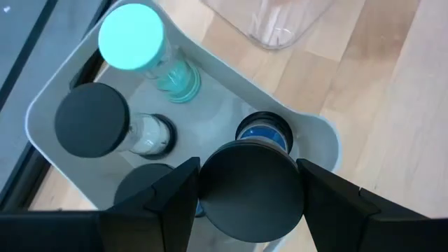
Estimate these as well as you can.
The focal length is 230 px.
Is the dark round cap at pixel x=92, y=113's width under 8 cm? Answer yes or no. Yes.
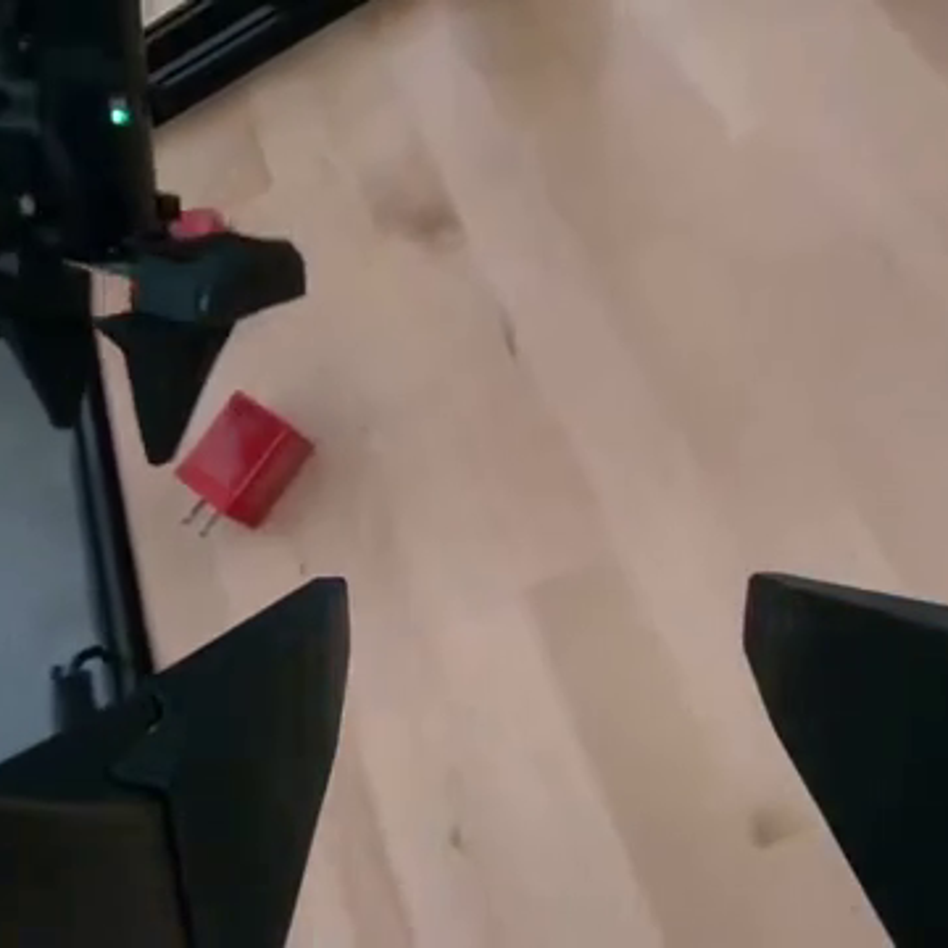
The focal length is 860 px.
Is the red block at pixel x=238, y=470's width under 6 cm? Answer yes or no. Yes.
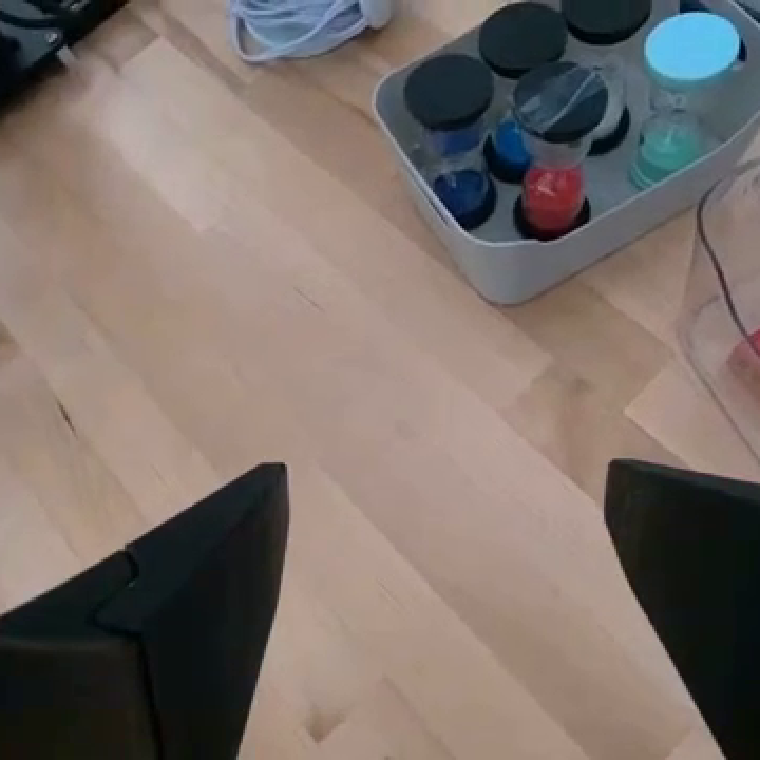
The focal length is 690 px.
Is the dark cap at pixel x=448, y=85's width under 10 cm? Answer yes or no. Yes.
